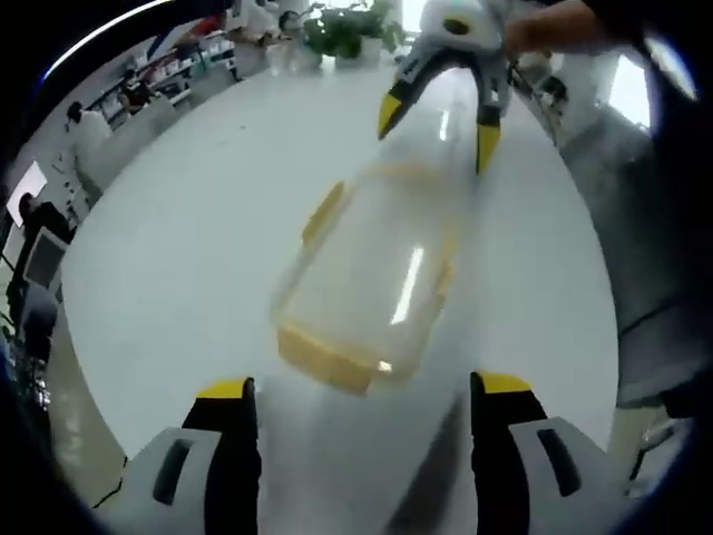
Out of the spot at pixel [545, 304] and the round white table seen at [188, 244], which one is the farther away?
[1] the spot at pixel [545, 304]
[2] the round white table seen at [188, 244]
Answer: 2
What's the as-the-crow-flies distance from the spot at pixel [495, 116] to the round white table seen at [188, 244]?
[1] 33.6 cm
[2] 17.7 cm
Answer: 1
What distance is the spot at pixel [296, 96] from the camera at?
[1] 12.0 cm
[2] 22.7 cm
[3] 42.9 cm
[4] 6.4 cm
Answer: 3
